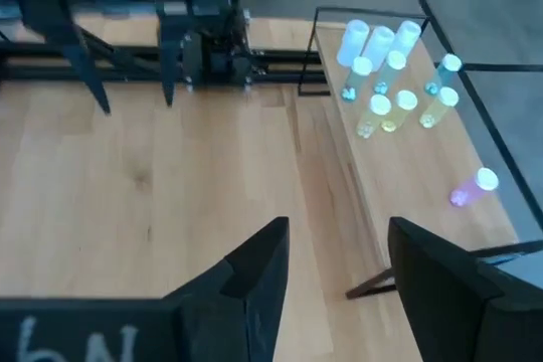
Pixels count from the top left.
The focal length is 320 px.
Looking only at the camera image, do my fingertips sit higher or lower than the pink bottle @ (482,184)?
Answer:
lower
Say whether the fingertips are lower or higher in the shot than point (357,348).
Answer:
higher
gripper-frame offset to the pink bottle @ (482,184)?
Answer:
right by 19.8 centimeters, down by 8.2 centimeters, forward by 25.4 centimeters
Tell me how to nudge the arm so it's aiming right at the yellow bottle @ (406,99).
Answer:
right by 12.0 centimeters, up by 0.7 centimeters
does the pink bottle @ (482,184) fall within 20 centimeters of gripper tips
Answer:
no
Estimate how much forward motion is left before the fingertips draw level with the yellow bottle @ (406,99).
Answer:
32.3 centimeters
